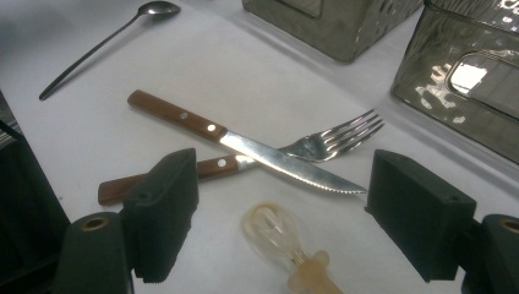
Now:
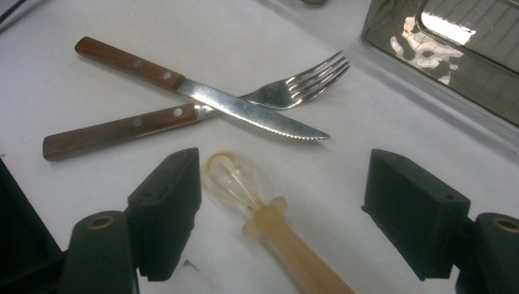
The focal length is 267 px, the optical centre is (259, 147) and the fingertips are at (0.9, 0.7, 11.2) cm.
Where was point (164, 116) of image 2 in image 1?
[208, 167]
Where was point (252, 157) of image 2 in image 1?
[293, 209]
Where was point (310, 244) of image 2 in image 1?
out of view
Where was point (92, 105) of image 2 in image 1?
[141, 154]
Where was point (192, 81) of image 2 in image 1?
[234, 133]
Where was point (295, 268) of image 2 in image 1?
out of view
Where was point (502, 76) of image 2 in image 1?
out of view
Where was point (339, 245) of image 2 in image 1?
out of view
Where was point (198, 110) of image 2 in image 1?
[240, 162]
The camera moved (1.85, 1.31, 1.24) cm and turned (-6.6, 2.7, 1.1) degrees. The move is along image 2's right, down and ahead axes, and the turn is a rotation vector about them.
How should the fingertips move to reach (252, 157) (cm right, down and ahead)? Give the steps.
Match in image 1: (293, 209)
Lens distortion: small
Without the rotation = (293, 209) rotated by (6.6, -2.7, -1.1) degrees = (281, 177)
Disparity in x = 281 - 252 = 29 px
Pixels from centre = 281 - 259 = 22 px
Depth = (focal length * move right - pixels from centre * move ahead) / disparity = (267 * 1.85 - 22 * 1.24) / 29 = (493.95 - 27.28) / 29 = 466.67 / 29 = 16.1 cm
Right of the camera = (x - centre x) * depth / focal length = (252 - 259) * 16.1 / 267 = -0.4 cm
Down from the camera = (y - centre y) * depth / focal length = (157 - 147) * 16.1 / 267 = 0.6 cm
From the fingertips = (right, down, depth) - fingertips = (-0.4, 0.6, 16.1) - (0.9, 0.7, 11.2) = (-1.3, -0.1, 4.9) cm
Between the fingers? no
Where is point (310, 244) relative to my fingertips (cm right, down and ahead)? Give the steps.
Match in image 1: out of view, so can't triangulate
Depth ~ 14.3 cm
Right of the camera = (x - centre x) * depth / focal length = (310 - 259) * 14.3 / 267 = 2.7 cm
Down from the camera = (y - centre y) * depth / focal length = (244 - 147) * 14.3 / 267 = 5.2 cm
From the fingertips = (right, down, depth) - fingertips = (2.7, 5.2, 14.3) - (0.9, 0.7, 11.2) = (1.8, 4.5, 3.1) cm
Between the fingers? no
